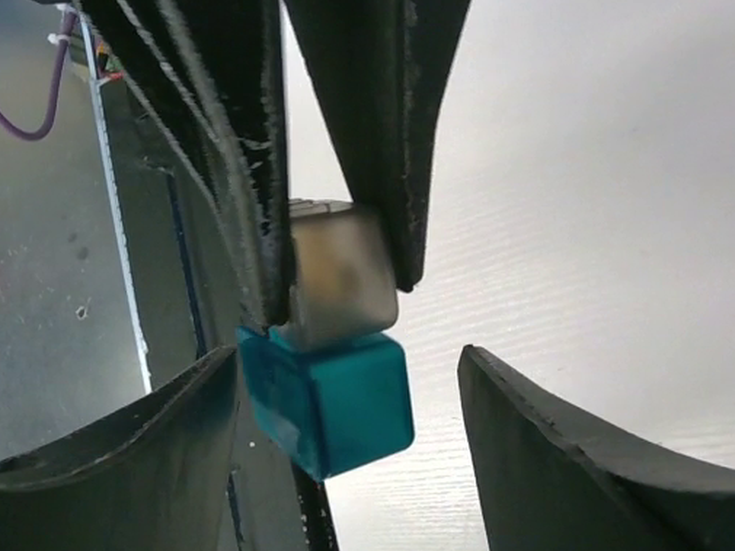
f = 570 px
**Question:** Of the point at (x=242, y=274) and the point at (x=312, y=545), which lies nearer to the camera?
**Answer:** point at (x=242, y=274)

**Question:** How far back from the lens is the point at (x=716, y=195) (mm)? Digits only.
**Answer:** 272

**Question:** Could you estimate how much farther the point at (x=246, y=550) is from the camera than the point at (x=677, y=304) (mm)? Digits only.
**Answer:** 118

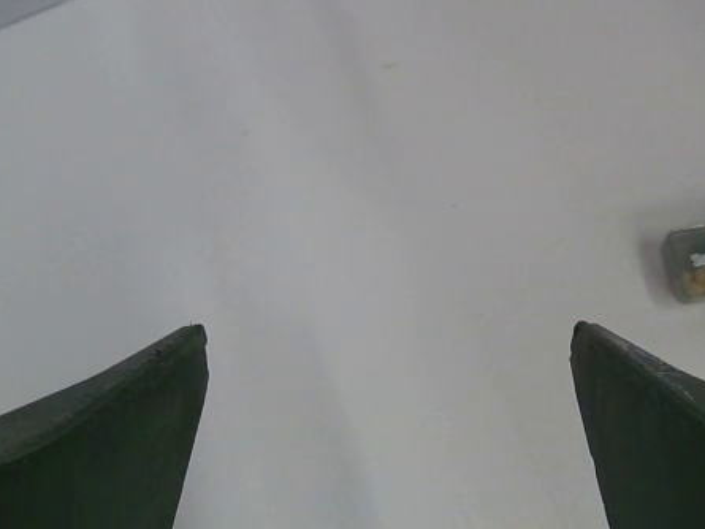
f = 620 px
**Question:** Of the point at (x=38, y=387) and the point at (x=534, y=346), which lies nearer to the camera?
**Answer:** point at (x=534, y=346)

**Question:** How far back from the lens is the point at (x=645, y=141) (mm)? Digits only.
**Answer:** 362

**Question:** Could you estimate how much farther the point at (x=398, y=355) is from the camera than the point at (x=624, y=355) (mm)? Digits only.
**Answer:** 233

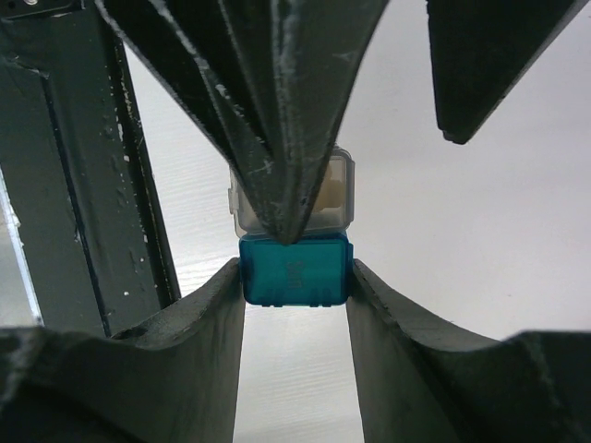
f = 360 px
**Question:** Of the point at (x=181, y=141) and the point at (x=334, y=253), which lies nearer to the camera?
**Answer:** point at (x=334, y=253)

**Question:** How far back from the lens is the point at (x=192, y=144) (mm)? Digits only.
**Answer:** 332

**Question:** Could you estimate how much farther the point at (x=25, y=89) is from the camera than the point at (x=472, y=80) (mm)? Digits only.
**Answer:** 187

